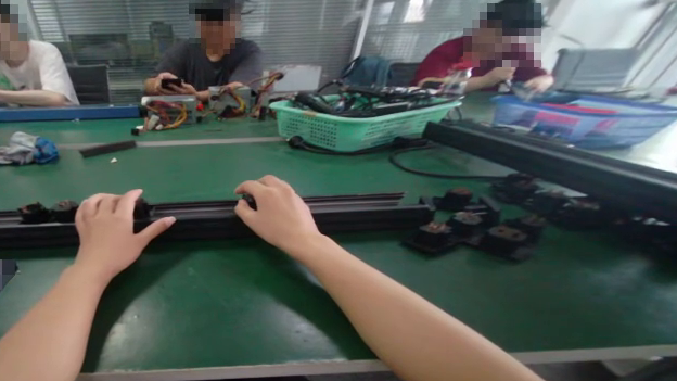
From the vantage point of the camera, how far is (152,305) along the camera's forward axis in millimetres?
266

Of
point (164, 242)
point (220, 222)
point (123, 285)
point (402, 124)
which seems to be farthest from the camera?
point (402, 124)

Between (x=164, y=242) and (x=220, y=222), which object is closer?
(x=164, y=242)

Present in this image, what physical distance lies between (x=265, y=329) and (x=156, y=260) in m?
0.167

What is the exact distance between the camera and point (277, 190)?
1.220 feet

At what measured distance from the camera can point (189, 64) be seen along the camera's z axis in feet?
5.725

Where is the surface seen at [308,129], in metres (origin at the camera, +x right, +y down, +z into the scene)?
(-0.075, -0.187, 0.889)

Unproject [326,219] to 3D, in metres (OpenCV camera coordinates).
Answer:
(-0.013, 0.048, 0.462)

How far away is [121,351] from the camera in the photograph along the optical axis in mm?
212

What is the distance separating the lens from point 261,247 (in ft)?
1.306

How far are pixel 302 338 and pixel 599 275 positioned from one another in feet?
1.134

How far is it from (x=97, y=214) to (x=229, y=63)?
1.697m

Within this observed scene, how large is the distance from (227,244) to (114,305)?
165mm

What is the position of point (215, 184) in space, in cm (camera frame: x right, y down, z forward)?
(-22.3, -2.3, 64.0)

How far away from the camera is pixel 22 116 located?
1002 mm

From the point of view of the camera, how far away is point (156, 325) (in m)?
0.247

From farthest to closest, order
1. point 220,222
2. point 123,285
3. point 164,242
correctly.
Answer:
1. point 220,222
2. point 164,242
3. point 123,285

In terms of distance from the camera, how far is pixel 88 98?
5.696ft

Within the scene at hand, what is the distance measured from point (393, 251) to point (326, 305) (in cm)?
16.1

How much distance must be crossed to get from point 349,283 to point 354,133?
1.955ft

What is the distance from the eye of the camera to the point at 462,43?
2086mm

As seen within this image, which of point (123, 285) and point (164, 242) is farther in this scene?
point (164, 242)
